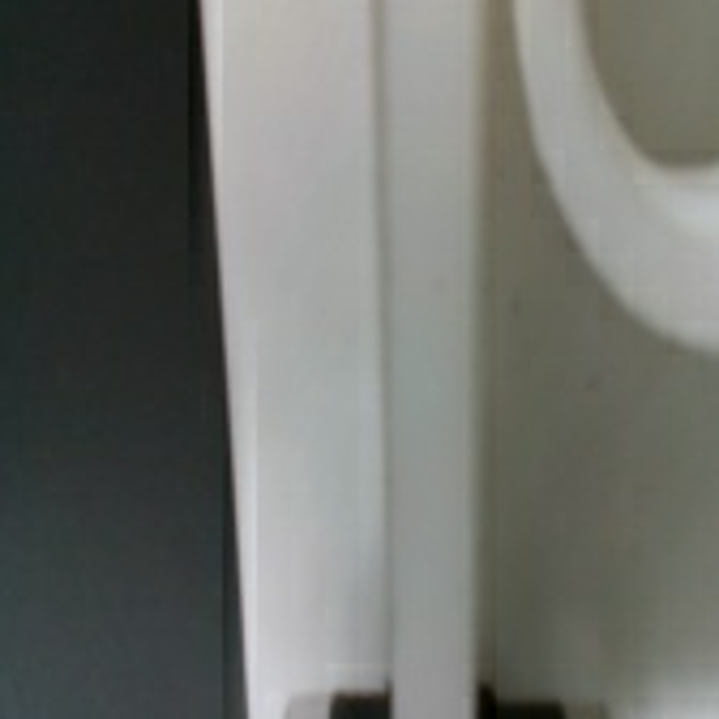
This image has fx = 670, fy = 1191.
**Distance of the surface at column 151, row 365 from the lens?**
Looks like 4.9 in.

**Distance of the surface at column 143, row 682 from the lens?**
Looks like 5.4 in.

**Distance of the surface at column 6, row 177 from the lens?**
Looks like 5.1 in.

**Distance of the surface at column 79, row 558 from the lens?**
Looks like 5.4 in.

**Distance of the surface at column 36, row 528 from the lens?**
Looks like 5.5 in.

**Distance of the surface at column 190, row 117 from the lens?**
Looks like 4.5 in.

